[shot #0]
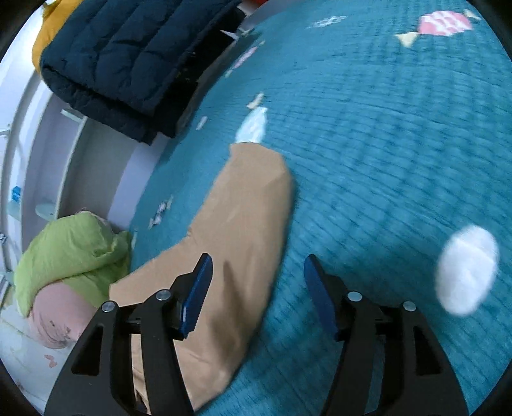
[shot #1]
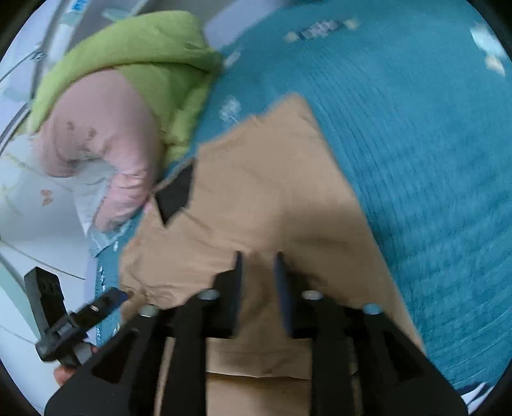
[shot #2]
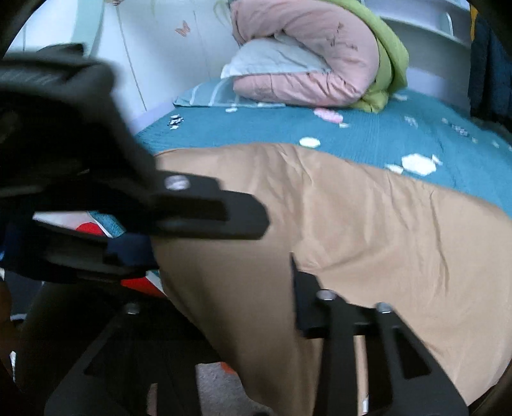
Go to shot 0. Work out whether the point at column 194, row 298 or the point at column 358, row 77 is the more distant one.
The point at column 358, row 77.
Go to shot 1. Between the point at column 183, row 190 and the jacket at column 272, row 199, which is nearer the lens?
The jacket at column 272, row 199.
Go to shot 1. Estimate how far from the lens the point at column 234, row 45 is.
506 mm.
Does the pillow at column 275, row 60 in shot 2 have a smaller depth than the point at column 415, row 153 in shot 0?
No.
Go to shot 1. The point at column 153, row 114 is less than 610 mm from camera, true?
Yes.
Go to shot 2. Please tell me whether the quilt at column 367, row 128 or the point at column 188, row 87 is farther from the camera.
The point at column 188, row 87.
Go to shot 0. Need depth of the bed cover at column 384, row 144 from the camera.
101 mm.
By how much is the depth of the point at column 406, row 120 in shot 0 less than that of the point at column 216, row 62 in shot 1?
342 mm.
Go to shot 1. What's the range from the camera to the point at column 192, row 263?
211 mm.
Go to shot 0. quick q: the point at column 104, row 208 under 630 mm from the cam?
No.
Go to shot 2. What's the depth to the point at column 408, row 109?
468 mm.
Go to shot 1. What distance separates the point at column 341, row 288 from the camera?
113 mm.
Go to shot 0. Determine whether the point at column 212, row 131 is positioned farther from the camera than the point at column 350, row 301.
Yes.
